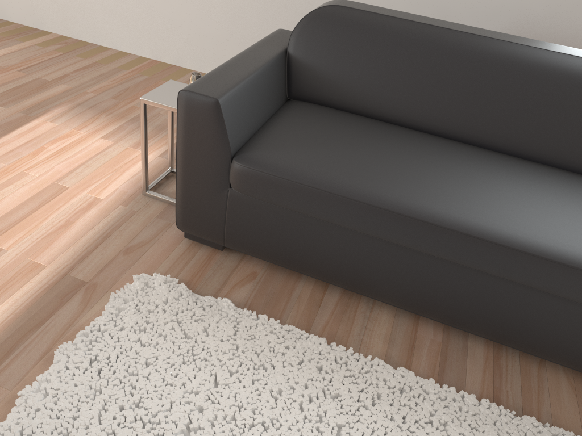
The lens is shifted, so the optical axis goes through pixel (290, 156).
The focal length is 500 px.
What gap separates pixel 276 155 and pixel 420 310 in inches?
28.4

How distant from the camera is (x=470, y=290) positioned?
1595 millimetres

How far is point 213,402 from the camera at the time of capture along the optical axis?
1386 millimetres

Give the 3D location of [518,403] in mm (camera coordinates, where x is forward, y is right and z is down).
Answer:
(1535, 697, 761)

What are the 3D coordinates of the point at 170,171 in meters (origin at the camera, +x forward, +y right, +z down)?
(2.35, -0.56, 0.07)

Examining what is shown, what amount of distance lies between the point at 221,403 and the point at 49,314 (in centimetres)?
65

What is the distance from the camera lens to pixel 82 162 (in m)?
2.35

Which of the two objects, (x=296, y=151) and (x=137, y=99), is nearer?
(x=296, y=151)

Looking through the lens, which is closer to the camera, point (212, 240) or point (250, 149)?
point (250, 149)

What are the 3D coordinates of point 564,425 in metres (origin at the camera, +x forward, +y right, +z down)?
(1.49, 0.82, 0.80)

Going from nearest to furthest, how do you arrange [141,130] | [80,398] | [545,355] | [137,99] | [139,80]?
[80,398]
[545,355]
[141,130]
[137,99]
[139,80]

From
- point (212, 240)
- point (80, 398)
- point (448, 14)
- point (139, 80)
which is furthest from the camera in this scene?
point (139, 80)

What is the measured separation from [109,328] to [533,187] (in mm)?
1473

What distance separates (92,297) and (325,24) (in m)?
1.37

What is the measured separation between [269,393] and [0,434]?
27.0 inches

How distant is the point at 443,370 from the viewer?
1604 mm

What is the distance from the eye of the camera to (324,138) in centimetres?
184

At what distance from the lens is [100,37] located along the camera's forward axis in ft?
12.0

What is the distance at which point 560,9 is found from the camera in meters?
2.59

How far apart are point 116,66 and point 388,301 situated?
2.51 meters

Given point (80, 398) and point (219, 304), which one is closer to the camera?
point (80, 398)

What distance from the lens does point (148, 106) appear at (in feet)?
9.64

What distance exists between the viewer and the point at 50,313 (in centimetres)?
160
